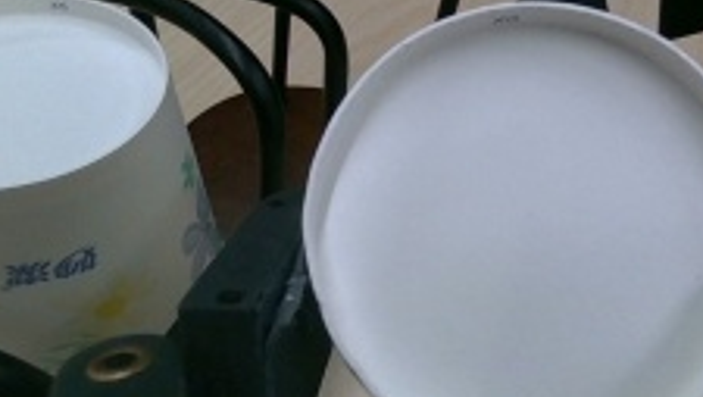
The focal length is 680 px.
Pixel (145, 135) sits 12.6 cm from the camera.
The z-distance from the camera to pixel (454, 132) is 8.1 cm.
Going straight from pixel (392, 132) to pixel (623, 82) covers 2.9 cm.
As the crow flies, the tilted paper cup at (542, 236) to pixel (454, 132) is 1.6 cm.
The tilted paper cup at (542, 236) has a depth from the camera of 7.8 cm.
